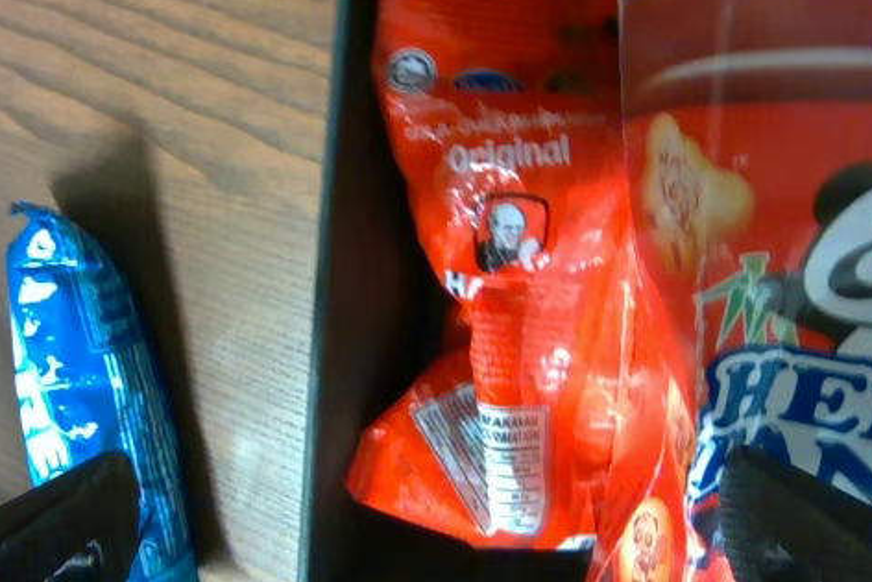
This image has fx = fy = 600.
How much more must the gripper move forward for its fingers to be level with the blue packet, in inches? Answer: 3.9
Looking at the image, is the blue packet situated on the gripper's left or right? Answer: left
